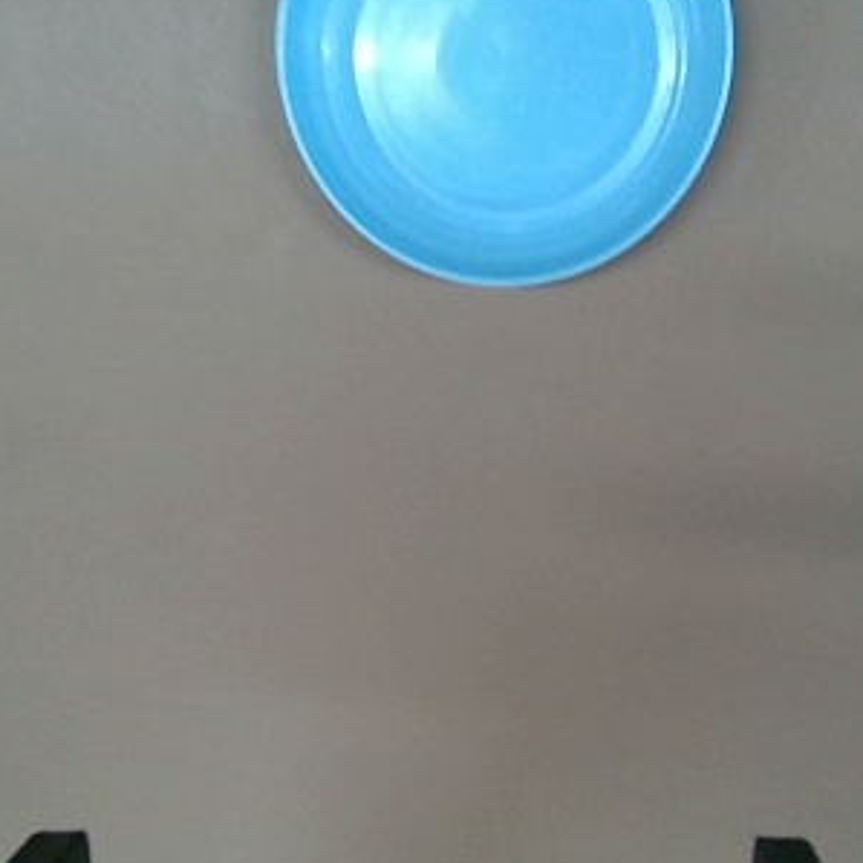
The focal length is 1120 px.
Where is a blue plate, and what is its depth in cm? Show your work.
Location: (503, 15)
Edge pixels: (278, 43), (731, 43)
Span in the image = 731 - 278 = 453 px
Actual span ≈ 19.8 cm
Depth = focal length · actual span / span in the image = 1120 · 19.8 / 453 = 49.0 cm
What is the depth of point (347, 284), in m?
0.54
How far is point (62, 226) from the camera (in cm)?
54.0
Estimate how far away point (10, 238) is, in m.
0.54
